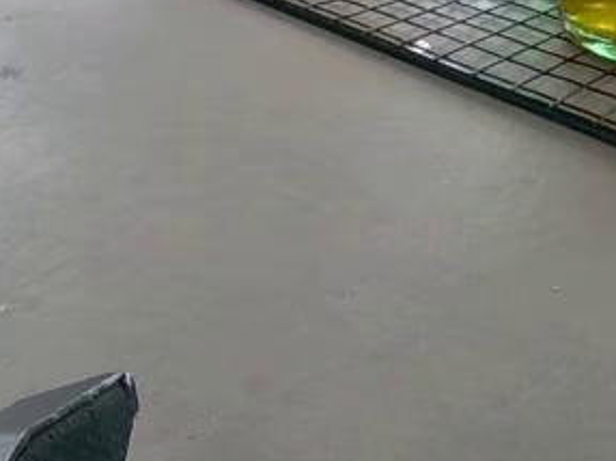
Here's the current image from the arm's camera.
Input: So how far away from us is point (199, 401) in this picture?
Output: 0.149 m
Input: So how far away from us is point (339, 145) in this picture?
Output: 0.216 m
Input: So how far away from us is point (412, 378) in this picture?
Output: 0.153 m
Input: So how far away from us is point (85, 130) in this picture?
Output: 0.221 m
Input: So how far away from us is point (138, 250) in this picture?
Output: 0.182 m
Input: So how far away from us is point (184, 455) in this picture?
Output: 0.139 m
